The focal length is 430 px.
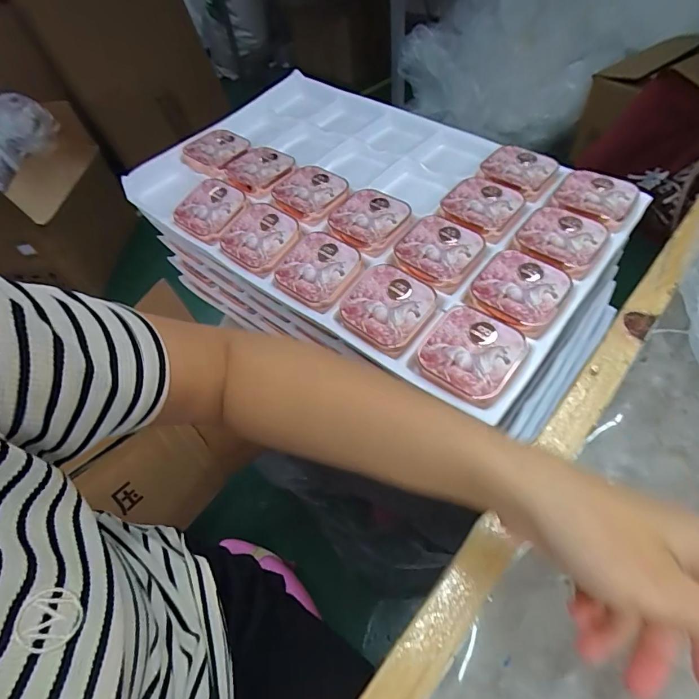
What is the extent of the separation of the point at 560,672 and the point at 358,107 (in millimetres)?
702

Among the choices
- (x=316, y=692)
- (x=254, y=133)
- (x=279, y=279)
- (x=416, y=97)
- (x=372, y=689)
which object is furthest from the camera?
(x=416, y=97)

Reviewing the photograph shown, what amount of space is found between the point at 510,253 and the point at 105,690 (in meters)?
0.428

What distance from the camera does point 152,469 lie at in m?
0.757

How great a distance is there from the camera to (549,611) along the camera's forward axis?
0.280 metres

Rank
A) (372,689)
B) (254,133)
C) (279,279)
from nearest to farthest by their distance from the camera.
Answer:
(372,689), (279,279), (254,133)

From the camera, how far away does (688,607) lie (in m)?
0.174

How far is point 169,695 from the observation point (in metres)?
0.266

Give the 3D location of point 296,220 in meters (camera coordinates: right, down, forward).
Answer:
(-0.059, -0.144, 0.482)

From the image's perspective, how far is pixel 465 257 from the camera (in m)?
0.424

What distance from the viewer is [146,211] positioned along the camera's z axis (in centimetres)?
55.5

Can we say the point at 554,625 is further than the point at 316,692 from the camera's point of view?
No

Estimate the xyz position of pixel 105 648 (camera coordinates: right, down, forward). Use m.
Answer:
(-0.116, 0.142, 0.205)

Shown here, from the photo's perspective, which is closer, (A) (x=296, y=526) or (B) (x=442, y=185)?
(B) (x=442, y=185)

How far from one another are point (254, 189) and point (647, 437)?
48.1 cm

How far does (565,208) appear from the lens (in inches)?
18.24

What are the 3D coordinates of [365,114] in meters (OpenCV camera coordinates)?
(0.023, -0.344, 0.632)

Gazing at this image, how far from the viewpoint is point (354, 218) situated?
47.0 centimetres

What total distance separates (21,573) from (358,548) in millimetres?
754

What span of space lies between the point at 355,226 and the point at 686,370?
0.338 m

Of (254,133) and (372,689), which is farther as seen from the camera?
(254,133)

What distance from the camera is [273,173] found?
54.0 centimetres

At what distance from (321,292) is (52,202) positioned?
57.53 inches
